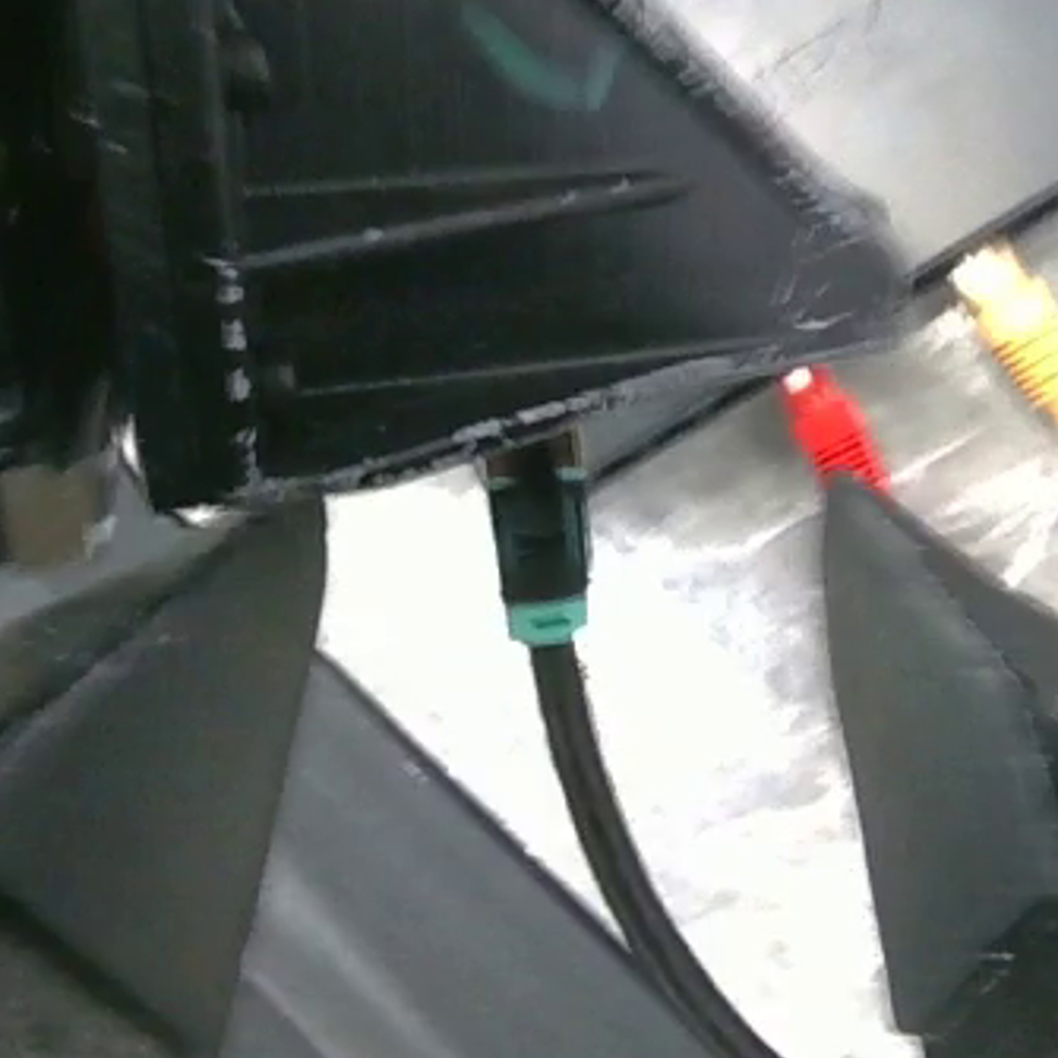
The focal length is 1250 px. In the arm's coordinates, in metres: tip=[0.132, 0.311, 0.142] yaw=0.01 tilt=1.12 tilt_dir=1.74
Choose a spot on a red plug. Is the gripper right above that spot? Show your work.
Red plug: pixel (829, 427)
Going straight down, the gripper lands at: (566, 510)
Gap right in the image ≈ 0.014 m
Gap up in the image ≈ 0.026 m
Image right, in the arm's axes = (cos(yaw), sin(yaw)) = (cos(0.01), sin(0.01)) = (1.000, 0.010)
Image up, in the arm's axes = (-sin(yaw), cos(yaw)) = (-0.010, 1.000)
Move = gap right × image right + gap up × image up = 0.014 × (1.000, 0.010) + 0.026 × (-0.010, 1.000) = (0.014, 0.026) m
Goal = tip + move = (0.132, 0.311) + (0.014, 0.026) = (0.146, 0.337) m
Length of the move = √(0.014² + 0.026²) = 0.030 m
Lined up (within 0.02 m)? 0.030 ≥ 0.02, so no
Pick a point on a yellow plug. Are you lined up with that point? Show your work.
Yellow plug: pixel (1018, 317)
Going straight down, the gripper lands at: (566, 510)
Gap right in the image ≈ 0.053 m
Gap up in the image ≈ 0.046 m
Image right, in the arm's axes = (cos(yaw), sin(yaw)) = (cos(0.01), sin(0.01)) = (1.000, 0.010)
Image up, in the arm's axes = (-sin(yaw), cos(yaw)) = (-0.010, 1.000)
Move = gap right × image right + gap up × image up = 0.053 × (1.000, 0.010) + 0.046 × (-0.010, 1.000) = (0.053, 0.047) m
Goal = tip + move = (0.132, 0.311) + (0.053, 0.047) = (0.185, 0.358) m
Length of the move = √(0.053² + 0.047²) = 0.071 m
Lined up (within 0.02 m)? 0.071 ≥ 0.02, so no
